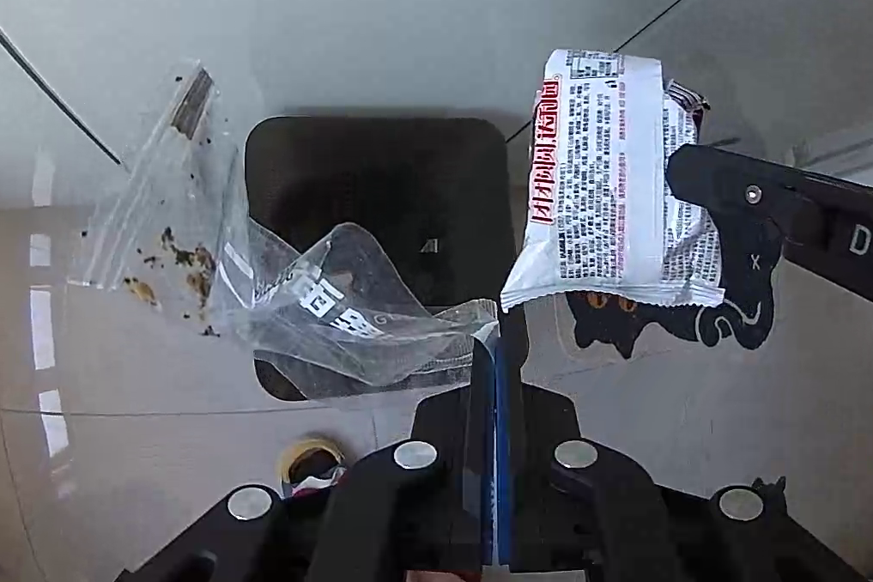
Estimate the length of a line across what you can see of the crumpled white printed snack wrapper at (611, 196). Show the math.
True size ≈ 8.8 cm
Edges: (611, 53), (612, 293)
Apparent size = √((612 − 611)² + (293 − 53)²) = 240 px
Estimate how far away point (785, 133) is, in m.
0.593
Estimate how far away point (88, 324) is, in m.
0.552
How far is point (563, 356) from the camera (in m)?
0.789
